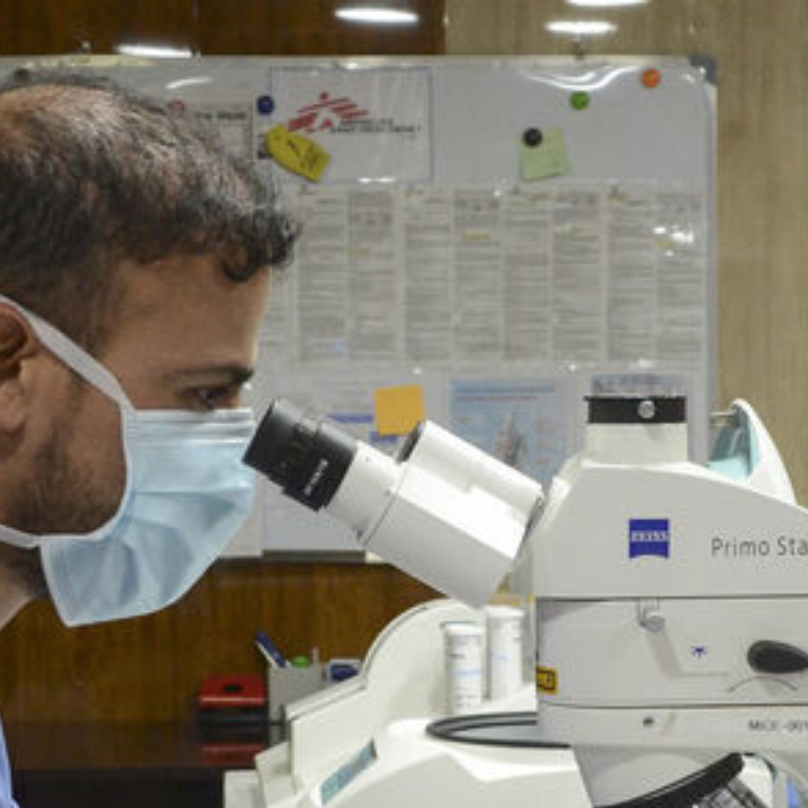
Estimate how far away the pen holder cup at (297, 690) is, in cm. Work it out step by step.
Endpoints: (324, 667), (271, 728)
True size ≈ 13.9 cm
Apparent size = √((324 - 271)² + (728 - 667)²) = 81 px
Focal length ≈ 2320 px
Depth = focal length · true size / apparent size = 2320 · 13.9 / 81 = 398.1 cm
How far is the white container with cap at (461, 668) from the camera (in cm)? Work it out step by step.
Endpoints: (464, 621), (464, 713)
True size ≈ 12.4 cm
Apparent size = 713 - 621 = 92 px
Depth = focal length · true size / apparent size = 2320 · 12.4 / 92 = 312.7 cm
